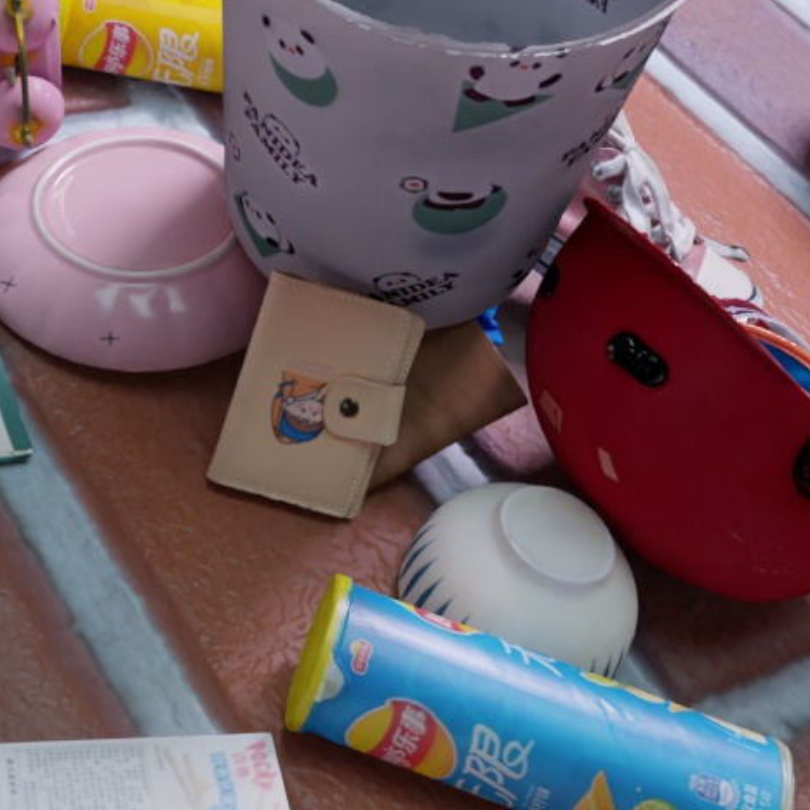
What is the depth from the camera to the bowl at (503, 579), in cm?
78.0
